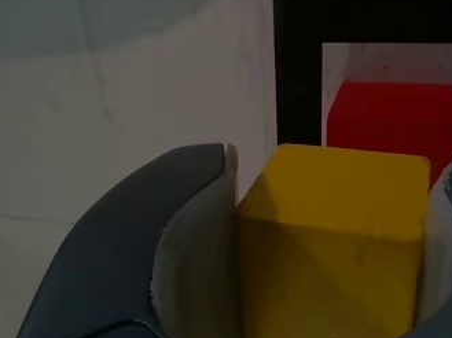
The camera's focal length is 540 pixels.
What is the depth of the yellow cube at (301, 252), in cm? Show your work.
Real span ~ 3.5 cm
Endpoints: (237, 247), (419, 262)
Span in pixels = sqrt((419 - 237)**2 + (262 - 247)**2) = 183 px
Depth = focal length * real span / span in pixels = 540 * 3.5 / 183 = 10.3 cm
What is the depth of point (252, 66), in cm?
20.8
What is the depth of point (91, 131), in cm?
24.5
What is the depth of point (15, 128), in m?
0.258
